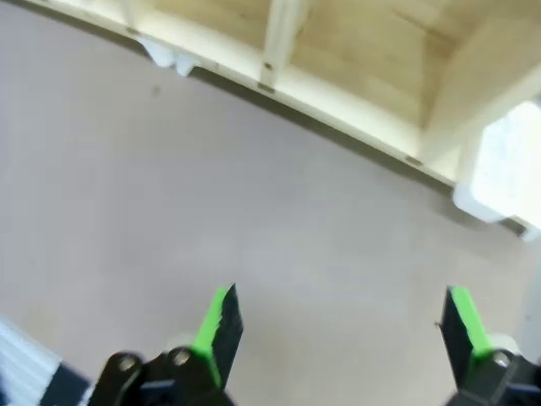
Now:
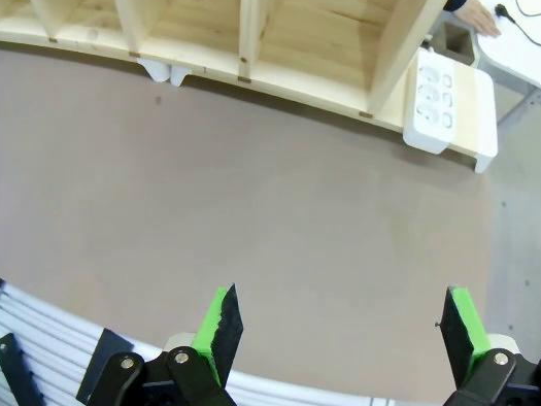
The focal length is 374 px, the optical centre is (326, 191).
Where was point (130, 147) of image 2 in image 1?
[113, 150]
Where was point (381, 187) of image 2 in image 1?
[413, 248]
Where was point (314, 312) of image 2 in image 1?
[306, 389]
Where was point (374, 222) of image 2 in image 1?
[396, 291]
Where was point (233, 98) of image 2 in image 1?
[250, 103]
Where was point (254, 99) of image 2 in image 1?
[276, 108]
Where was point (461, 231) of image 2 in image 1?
[490, 311]
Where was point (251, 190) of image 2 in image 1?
[255, 231]
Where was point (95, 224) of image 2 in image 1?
[62, 241]
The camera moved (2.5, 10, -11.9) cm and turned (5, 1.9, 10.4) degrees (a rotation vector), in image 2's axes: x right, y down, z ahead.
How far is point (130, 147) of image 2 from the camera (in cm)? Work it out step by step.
Match in image 1: (113, 150)
Lens distortion: too large to triangulate
Estimated depth: about 51.9 cm
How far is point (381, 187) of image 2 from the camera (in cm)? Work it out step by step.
Match in image 1: (413, 248)
Lens distortion: small
Without the rotation = (413, 248) rotated by (-5, -1.9, -10.4) degrees = (413, 265)
Disparity in y = 265 - 187 = 78 px
Pixels from centre = 265 - 191 = 74 px
Depth = (focal length * move down - pixels from centre * move ahead) / disparity = (374 * 10 - 74 * (-11.9)) / 78 = (3740 - (-880.6)) / 78 = 4620.6 / 78 = 59.2 cm
